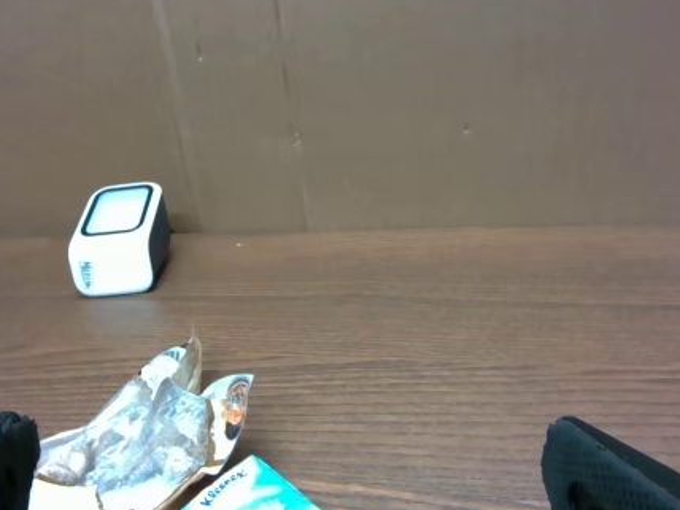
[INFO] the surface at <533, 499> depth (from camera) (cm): 29.0
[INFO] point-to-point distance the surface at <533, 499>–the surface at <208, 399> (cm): 19.4
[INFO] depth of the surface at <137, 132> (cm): 63.6
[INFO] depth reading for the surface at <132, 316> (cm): 49.8
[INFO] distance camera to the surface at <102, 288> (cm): 53.4
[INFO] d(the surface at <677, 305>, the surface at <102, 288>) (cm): 53.7
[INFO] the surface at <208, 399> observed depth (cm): 31.6
